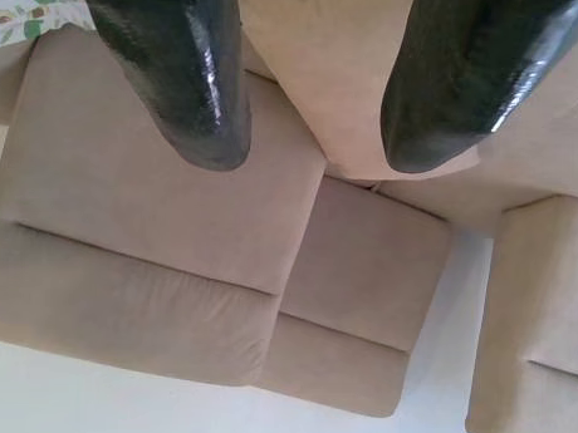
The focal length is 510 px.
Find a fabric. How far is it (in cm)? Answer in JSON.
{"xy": [42, 291], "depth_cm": 91.3}
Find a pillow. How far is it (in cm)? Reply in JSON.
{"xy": [327, 23], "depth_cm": 62.9}
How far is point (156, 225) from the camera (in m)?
0.95
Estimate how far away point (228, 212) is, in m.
0.97
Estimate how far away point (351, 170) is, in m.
1.00
